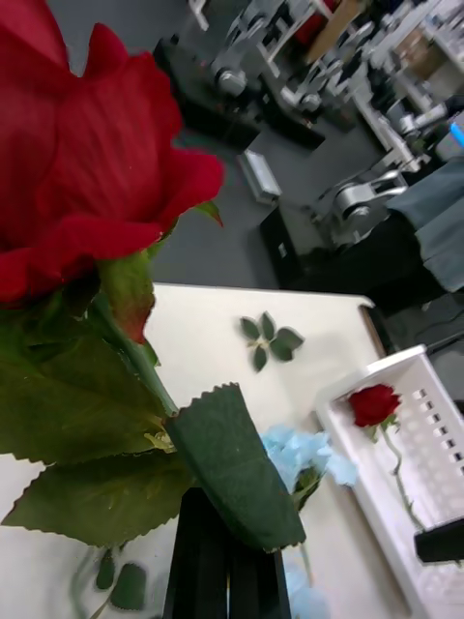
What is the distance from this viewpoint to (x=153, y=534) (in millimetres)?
377

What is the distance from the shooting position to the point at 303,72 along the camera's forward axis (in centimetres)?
451.5

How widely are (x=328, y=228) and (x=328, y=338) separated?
1.83 meters

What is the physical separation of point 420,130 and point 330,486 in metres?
1.98

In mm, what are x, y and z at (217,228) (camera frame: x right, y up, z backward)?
(-65, 444, -2081)

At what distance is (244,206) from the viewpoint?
237.5 centimetres

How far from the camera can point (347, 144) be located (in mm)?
4655

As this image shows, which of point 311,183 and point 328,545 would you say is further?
point 311,183

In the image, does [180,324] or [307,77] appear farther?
[307,77]

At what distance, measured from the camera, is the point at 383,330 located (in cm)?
92.4

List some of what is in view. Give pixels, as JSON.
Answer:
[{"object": "red flower", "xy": [81, 155]}]

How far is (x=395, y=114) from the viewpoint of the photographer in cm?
178.1

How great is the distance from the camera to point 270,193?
2531mm

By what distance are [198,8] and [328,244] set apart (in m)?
2.92

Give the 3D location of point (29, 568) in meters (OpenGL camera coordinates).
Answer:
(-0.163, -0.211, -0.305)

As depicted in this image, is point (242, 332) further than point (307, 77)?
No

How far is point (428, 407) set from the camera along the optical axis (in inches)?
28.14

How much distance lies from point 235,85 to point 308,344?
2.35 meters
